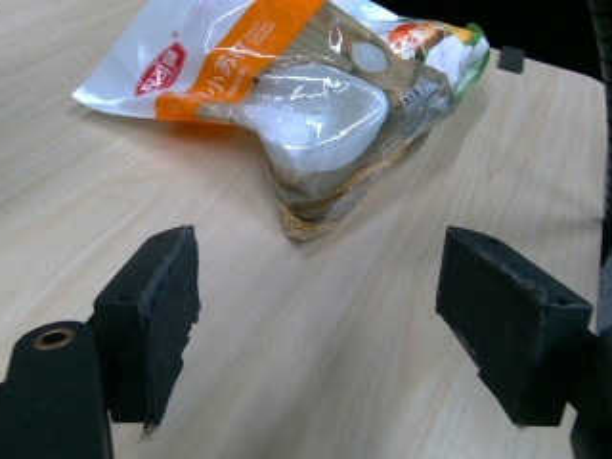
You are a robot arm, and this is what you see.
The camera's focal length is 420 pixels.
If I'm looking through this camera, how far away is the surface at column 236, row 364?
About 17.1 centimetres.

From the camera, how far is the surface at column 601, row 203?
About 26.6 centimetres.

Of the two, the surface at column 370, row 98 and the surface at column 475, row 261, which one is farther back?
The surface at column 370, row 98.

Estimate depth: the surface at column 178, row 188.
About 23.4 centimetres.

Can you tell how far the surface at column 327, row 215 is from the camera?
About 21.9 centimetres.

From the viewpoint of this shot, is the surface at column 473, row 155 under 20 centimetres away? Reply YES or NO.
NO.

